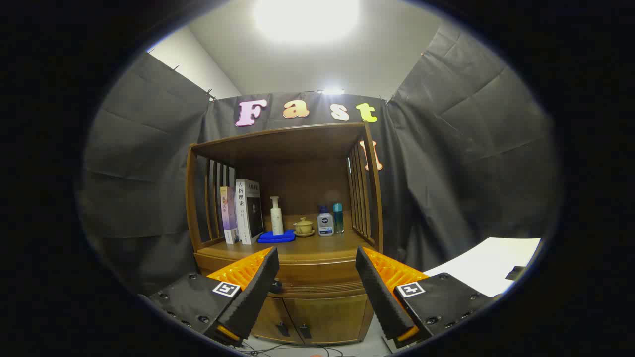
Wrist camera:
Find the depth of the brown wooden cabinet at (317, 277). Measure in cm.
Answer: 34.2 centimetres
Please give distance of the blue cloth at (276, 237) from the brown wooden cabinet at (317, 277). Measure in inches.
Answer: 10.1 inches
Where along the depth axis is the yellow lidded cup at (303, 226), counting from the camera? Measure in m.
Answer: 0.608 metres
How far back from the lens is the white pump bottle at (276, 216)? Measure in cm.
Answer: 60.5 centimetres
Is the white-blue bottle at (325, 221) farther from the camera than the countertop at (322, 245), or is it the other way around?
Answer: the white-blue bottle
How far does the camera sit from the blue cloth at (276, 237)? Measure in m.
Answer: 0.541 metres
